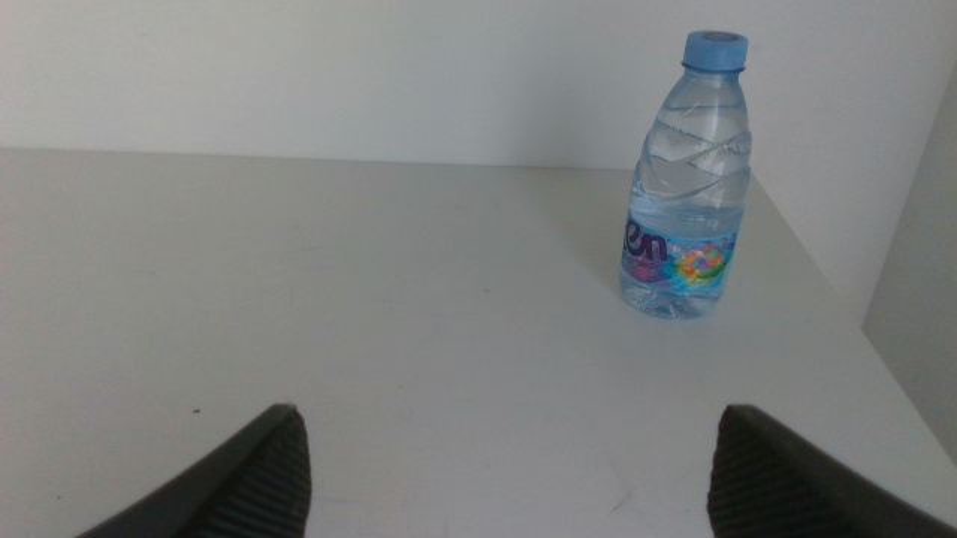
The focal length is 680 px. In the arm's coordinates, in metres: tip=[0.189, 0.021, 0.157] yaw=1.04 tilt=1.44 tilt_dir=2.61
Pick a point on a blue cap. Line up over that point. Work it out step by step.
Blue cap: at (715, 48)
Spot straight below the gripper: below the picture
Error right in the picture ≈ 0.110 m
Error up in the picture ≈ 0.266 m
Picture right, in the arm's axes = (cos(yaw), sin(yaw)) = (cos(1.04), sin(1.04)) = (0.506, 0.862)
Picture up, in the arm's axes = (-sin(yaw), cos(yaw)) = (-0.862, 0.506)
Move = error right · picture right + error up · picture up = 0.110 · (0.506, 0.862) + 0.266 · (-0.862, 0.506) = (-0.174, 0.229) m
Target = tip + move = (0.189, 0.021) + (-0.174, 0.229) = (0.015, 0.250) m
Length of the move = √((-0.174)² + 0.229²) = 0.288 m
Lined up before the move (within 0.02 m)? 0.288 ≥ 0.02, so no
